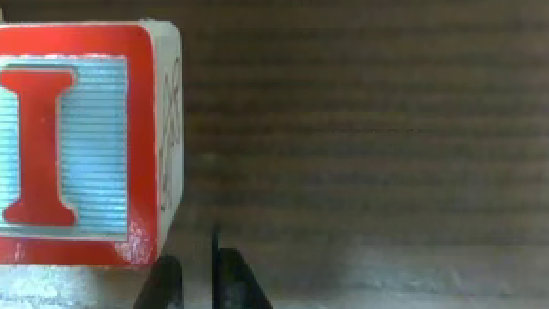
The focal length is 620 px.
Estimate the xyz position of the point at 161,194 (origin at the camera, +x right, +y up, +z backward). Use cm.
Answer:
(-1.4, -0.5, -7.7)

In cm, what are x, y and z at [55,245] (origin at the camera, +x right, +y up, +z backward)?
(-2.7, -1.1, -7.4)

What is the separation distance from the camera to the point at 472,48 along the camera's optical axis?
10.3cm

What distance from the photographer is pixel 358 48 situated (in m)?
0.102

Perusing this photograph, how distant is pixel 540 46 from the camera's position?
10.3 cm

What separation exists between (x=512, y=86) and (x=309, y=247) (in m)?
0.042

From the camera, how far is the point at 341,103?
10.3 centimetres

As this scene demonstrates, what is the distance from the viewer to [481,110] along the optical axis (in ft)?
0.343

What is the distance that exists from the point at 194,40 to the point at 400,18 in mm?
34

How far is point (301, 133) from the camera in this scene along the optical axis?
0.342ft

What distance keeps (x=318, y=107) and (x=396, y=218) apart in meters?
0.023

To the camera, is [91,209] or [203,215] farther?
[203,215]

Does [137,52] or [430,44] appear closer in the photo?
[137,52]

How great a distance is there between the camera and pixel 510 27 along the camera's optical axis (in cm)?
10.2

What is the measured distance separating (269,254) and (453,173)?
3.3 centimetres

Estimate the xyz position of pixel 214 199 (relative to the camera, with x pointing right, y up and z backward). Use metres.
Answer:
(-0.010, -0.008, -0.106)

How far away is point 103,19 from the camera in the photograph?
9.9 centimetres

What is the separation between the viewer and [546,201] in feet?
0.354

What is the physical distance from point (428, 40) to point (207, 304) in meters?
0.055

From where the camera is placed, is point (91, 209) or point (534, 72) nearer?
point (91, 209)
